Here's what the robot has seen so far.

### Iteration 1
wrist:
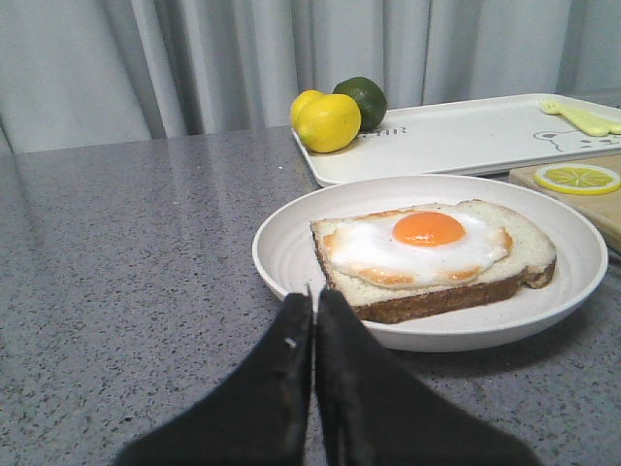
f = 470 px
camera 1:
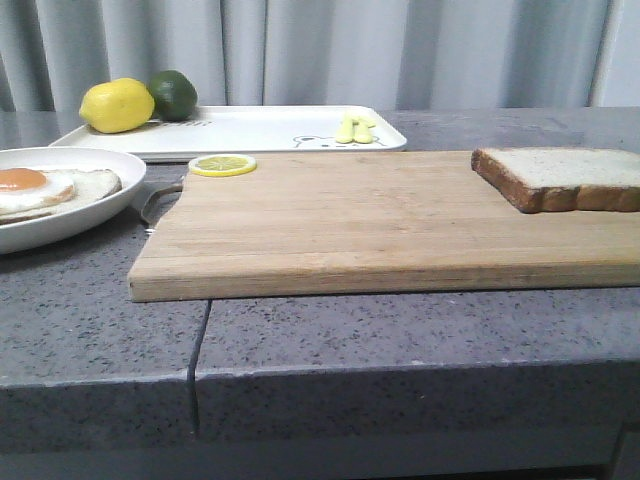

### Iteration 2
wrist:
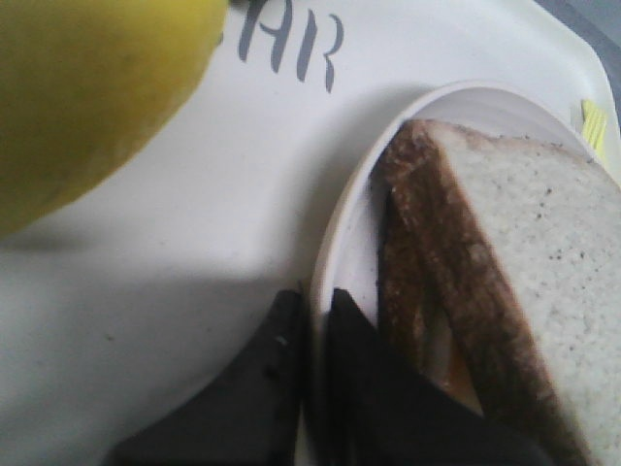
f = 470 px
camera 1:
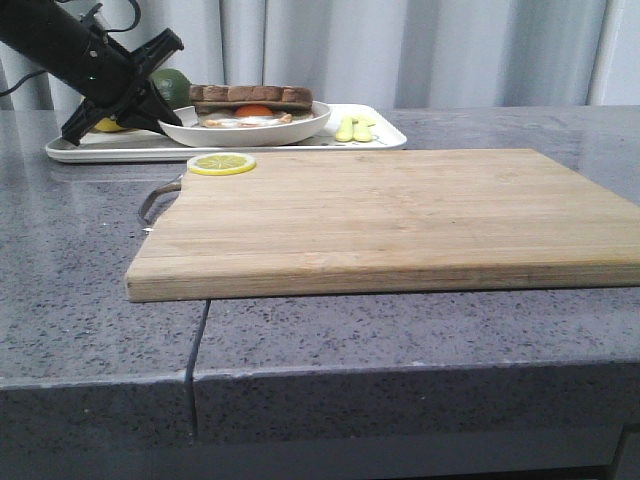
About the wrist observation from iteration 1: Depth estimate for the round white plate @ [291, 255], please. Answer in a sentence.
The round white plate @ [291, 255] lies at roughly 310 mm from the camera.
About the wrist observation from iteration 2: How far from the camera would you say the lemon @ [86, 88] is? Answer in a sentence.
The depth at the lemon @ [86, 88] is 64 mm.
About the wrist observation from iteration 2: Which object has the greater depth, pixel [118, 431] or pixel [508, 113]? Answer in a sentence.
Given pixel [118, 431] and pixel [508, 113], the farther one from the lens is pixel [508, 113].
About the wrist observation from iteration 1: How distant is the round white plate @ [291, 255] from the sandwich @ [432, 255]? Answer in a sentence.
Measured point to point, the sandwich @ [432, 255] and the round white plate @ [291, 255] are 93 mm apart.
